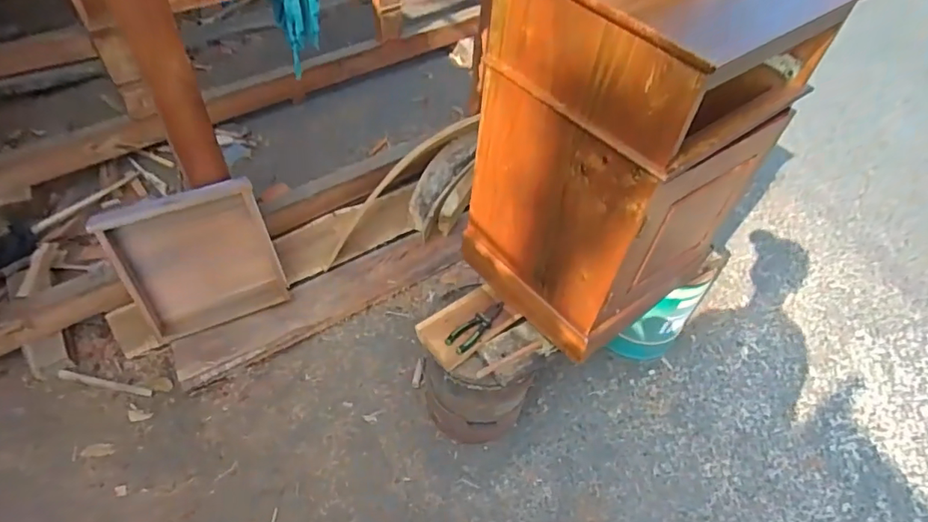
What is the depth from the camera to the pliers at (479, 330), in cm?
123.7
